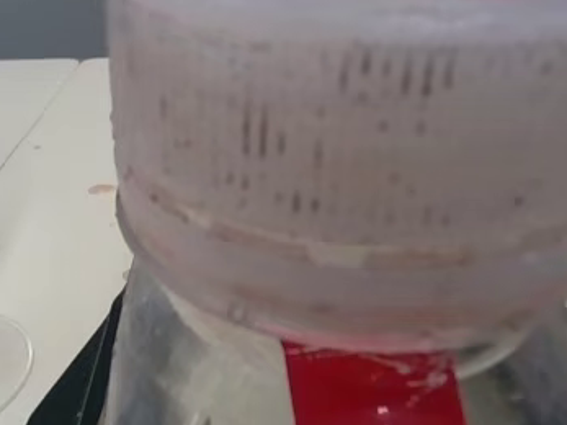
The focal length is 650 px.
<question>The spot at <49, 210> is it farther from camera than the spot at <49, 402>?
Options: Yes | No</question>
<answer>Yes</answer>
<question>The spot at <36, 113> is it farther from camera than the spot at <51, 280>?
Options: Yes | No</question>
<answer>Yes</answer>
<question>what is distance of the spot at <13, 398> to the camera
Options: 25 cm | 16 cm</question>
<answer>25 cm</answer>
